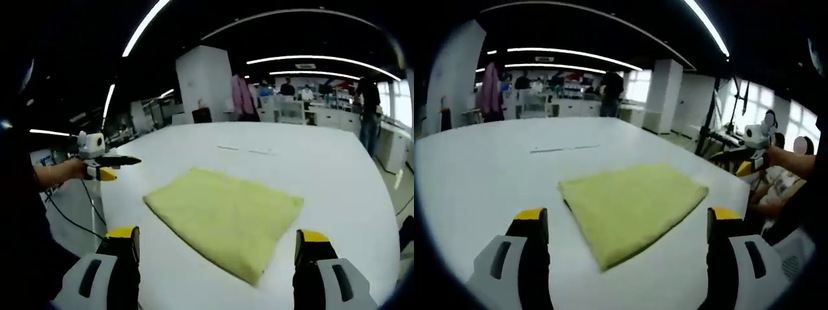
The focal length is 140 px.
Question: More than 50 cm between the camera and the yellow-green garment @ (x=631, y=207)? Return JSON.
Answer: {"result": false}

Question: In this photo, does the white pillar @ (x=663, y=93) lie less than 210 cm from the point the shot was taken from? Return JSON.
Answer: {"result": false}

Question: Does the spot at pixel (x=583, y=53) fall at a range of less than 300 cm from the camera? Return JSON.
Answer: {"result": false}

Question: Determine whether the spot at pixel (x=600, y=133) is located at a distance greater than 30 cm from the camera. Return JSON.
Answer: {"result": true}

